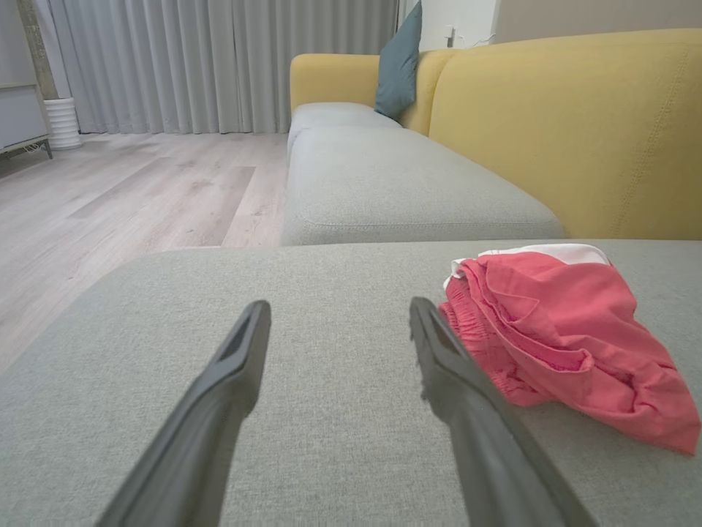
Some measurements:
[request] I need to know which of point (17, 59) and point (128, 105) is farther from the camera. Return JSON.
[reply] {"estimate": "point (128, 105)"}
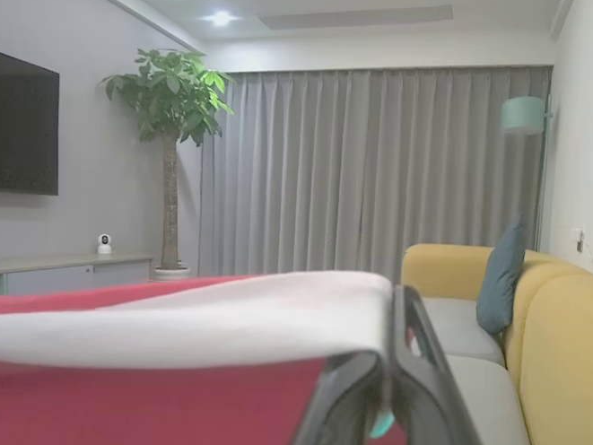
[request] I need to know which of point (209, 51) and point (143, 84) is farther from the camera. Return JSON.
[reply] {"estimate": "point (209, 51)"}
